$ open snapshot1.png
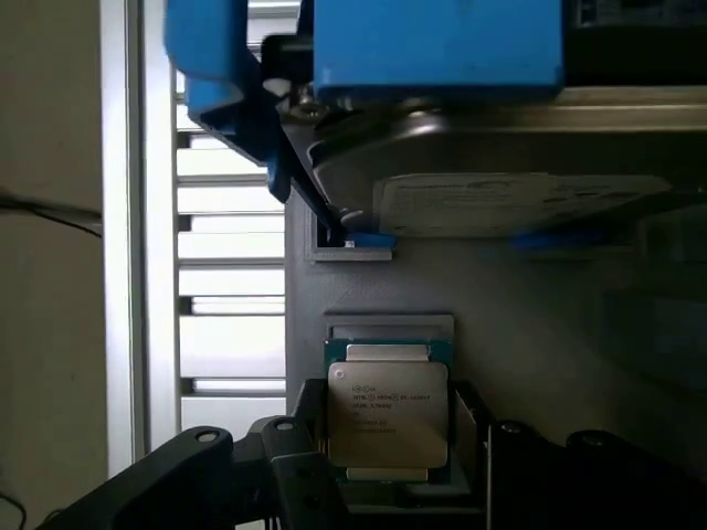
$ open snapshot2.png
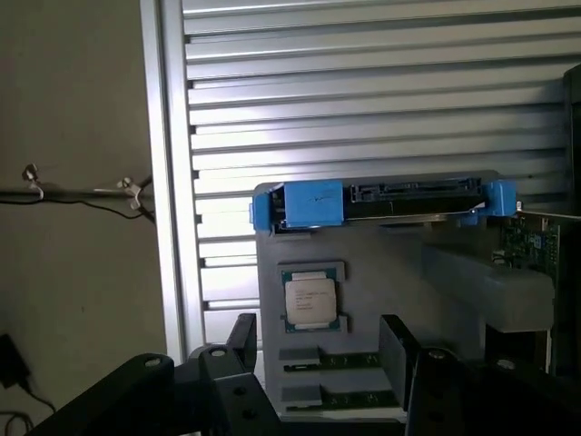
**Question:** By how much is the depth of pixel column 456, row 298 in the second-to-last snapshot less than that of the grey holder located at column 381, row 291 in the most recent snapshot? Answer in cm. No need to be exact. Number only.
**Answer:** 12

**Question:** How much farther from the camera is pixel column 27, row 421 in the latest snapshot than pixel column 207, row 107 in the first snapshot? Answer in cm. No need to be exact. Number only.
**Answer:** 118

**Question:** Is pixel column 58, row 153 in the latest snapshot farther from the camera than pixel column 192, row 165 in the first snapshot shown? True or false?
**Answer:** true

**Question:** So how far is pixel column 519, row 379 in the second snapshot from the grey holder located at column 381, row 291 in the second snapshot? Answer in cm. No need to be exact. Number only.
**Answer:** 23

